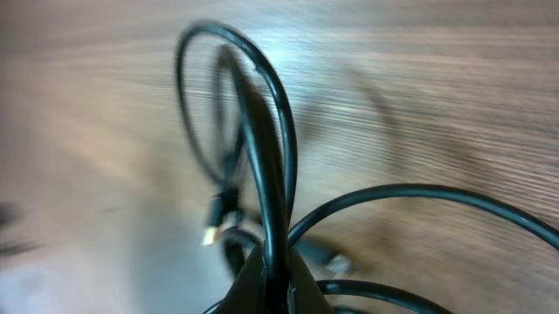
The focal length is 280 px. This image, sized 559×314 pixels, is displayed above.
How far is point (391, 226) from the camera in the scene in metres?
0.143

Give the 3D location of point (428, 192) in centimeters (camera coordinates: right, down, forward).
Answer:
(7.0, 1.7, 13.0)

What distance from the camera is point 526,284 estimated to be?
0.114 meters

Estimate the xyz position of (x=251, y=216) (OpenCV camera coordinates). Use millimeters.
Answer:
(-18, 41, 194)

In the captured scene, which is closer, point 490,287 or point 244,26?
point 490,287

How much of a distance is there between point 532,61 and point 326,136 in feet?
0.305

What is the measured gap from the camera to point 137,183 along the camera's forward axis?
0.271 m

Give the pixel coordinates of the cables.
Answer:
(265, 149)

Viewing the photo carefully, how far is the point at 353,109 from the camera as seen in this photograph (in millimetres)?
153

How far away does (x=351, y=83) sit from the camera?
0.153 m

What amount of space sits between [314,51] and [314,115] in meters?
0.037

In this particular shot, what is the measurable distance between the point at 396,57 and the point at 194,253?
19.9cm

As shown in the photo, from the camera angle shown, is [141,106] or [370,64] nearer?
[370,64]

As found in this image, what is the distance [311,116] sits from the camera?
0.547 feet

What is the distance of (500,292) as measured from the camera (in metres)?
0.118

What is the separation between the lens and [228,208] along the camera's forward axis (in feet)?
0.643

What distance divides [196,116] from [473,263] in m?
0.197

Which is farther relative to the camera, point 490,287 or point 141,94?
point 141,94
